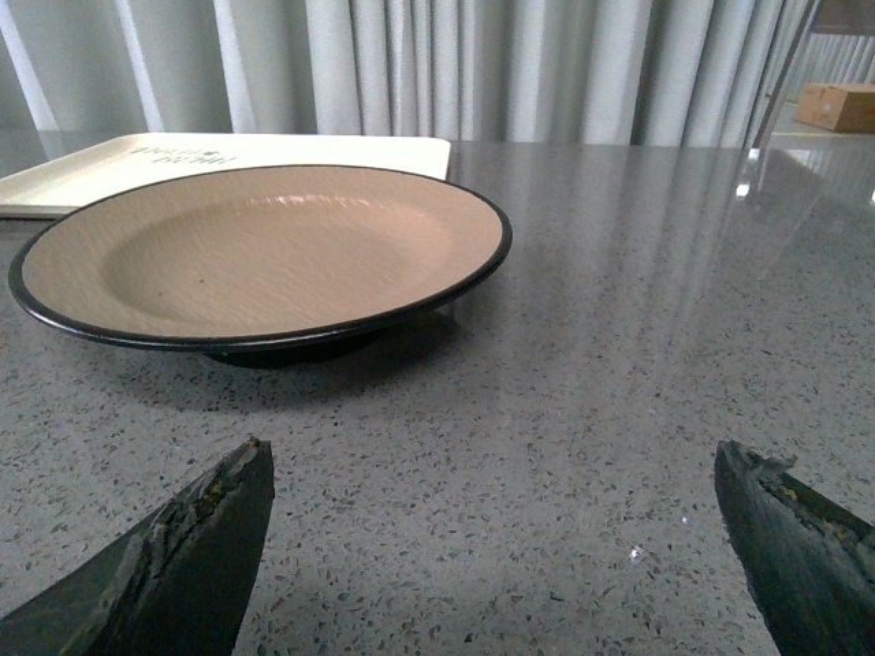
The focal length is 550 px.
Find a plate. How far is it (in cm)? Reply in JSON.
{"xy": [271, 256], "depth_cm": 31.1}
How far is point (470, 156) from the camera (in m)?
0.621
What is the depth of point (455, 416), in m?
0.220
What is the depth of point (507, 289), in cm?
32.3
